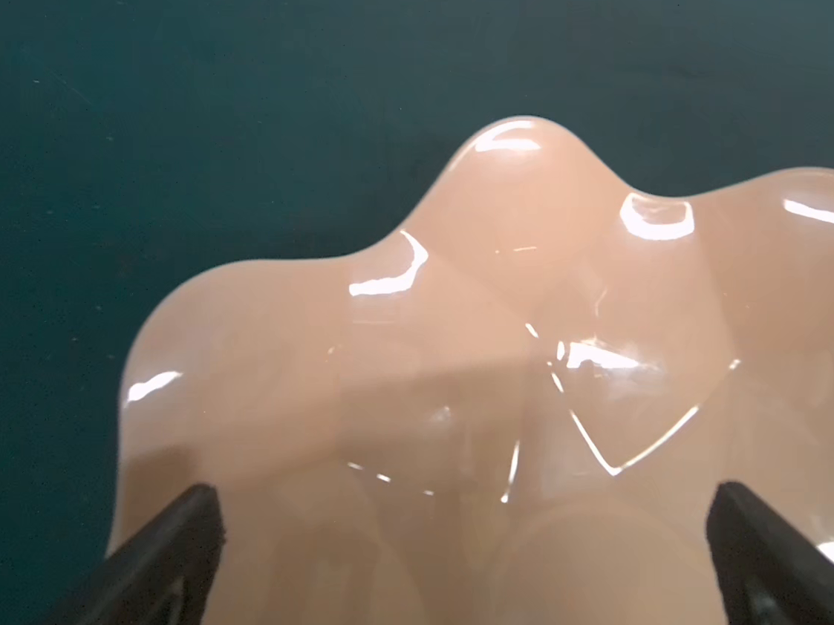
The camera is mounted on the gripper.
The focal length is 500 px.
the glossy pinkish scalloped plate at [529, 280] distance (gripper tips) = 74 mm
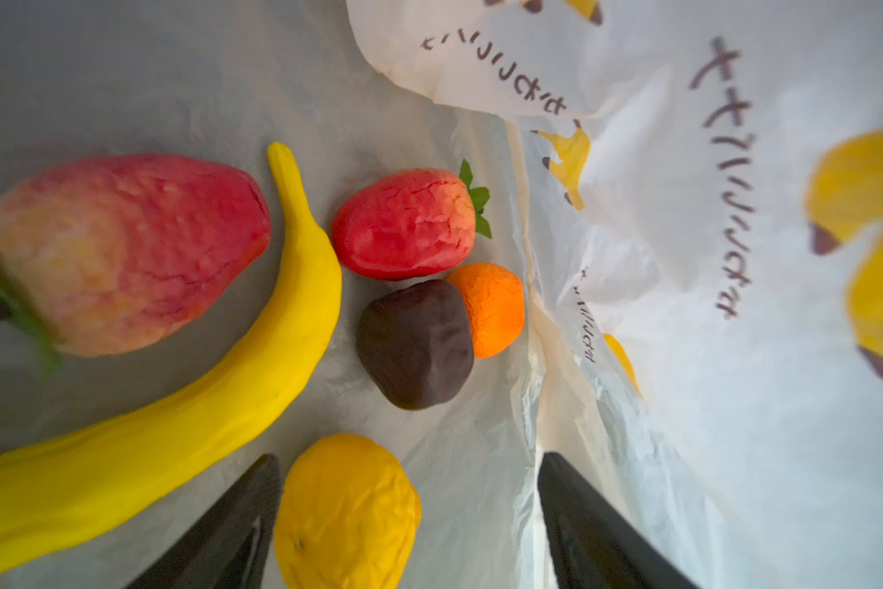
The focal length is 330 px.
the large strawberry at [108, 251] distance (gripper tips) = 98 mm
